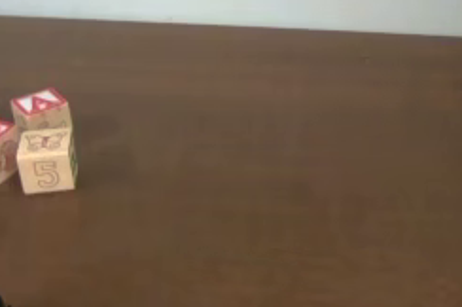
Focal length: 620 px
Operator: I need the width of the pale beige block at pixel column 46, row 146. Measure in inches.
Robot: Around 1.4 inches, I'd say.
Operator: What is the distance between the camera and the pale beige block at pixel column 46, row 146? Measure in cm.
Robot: Estimated at 38.9 centimetres.
